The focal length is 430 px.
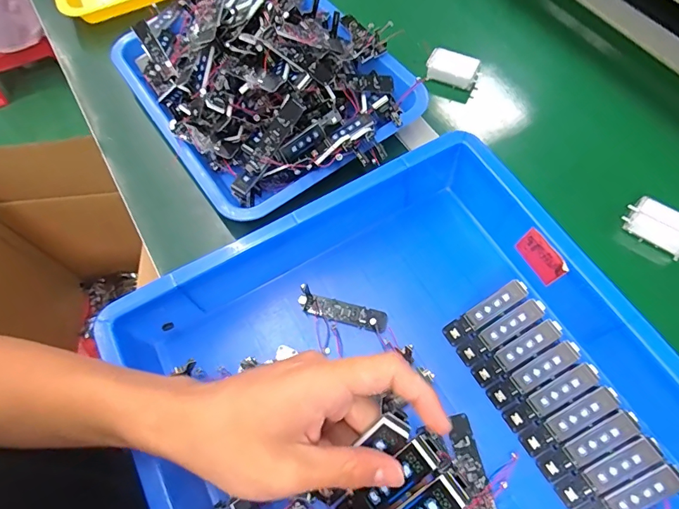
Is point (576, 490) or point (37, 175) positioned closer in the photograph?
point (576, 490)

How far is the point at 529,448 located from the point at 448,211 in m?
0.23

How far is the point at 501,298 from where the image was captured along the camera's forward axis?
370 mm

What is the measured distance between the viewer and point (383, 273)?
427mm

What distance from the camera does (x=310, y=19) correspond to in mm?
483

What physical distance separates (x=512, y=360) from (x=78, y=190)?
2.866 ft

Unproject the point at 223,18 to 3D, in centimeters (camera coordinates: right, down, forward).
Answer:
(-11.3, -23.0, 42.0)

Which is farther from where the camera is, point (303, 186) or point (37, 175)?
point (37, 175)

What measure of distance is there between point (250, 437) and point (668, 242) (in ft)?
1.39

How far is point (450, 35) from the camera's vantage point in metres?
0.76

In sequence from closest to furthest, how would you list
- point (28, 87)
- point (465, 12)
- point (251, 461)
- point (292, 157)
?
point (251, 461)
point (292, 157)
point (465, 12)
point (28, 87)

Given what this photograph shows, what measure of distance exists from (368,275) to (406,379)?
215 mm

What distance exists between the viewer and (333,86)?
1.484 feet

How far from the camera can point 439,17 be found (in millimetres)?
734

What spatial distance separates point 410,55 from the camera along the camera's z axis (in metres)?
0.76

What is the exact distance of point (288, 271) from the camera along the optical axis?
0.42 meters

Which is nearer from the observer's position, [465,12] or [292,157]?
[292,157]

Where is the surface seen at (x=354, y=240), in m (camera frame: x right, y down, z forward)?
(0.015, -0.014, 0.432)

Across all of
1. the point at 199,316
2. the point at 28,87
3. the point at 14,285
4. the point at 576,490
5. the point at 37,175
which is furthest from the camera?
the point at 28,87

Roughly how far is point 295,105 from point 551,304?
0.31m

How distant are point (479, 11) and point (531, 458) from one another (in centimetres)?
69.9

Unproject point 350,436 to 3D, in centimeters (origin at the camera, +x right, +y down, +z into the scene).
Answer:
(0.6, 10.0, 23.6)

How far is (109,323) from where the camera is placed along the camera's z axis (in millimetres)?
341
